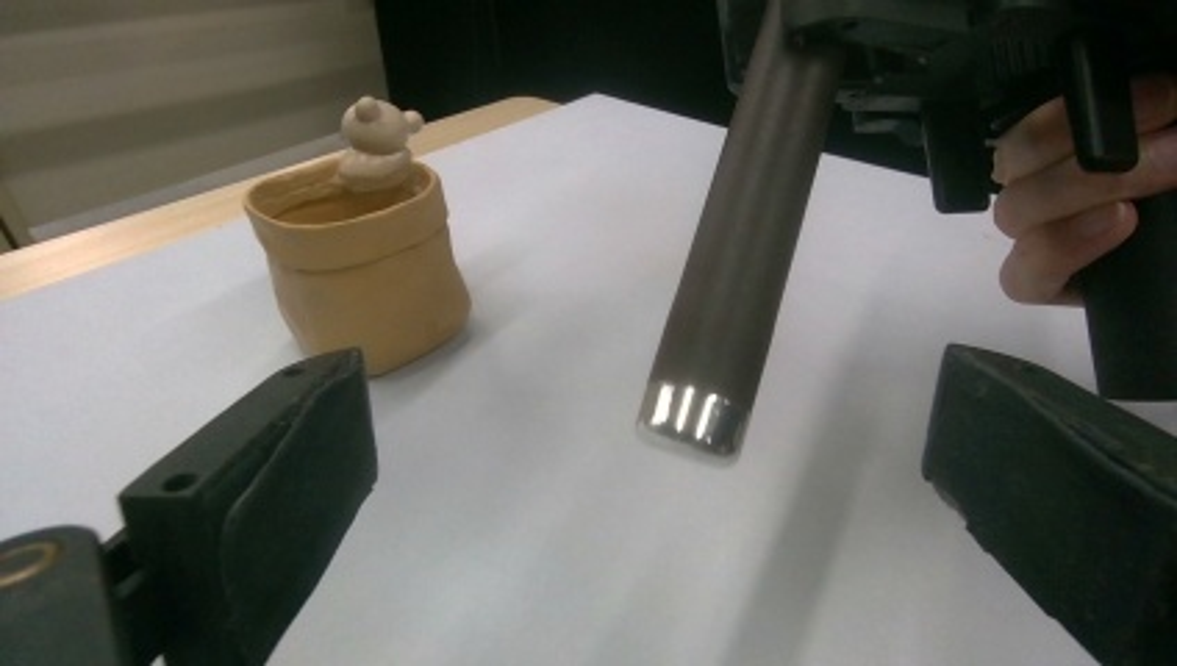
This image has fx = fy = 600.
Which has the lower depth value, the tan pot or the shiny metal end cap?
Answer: Looking at the tan pot and the shiny metal end cap, the camera sits closer to the shiny metal end cap.
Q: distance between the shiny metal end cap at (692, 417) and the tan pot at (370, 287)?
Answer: Taking depth into account, the shiny metal end cap at (692, 417) and the tan pot at (370, 287) are 0.18 m apart.
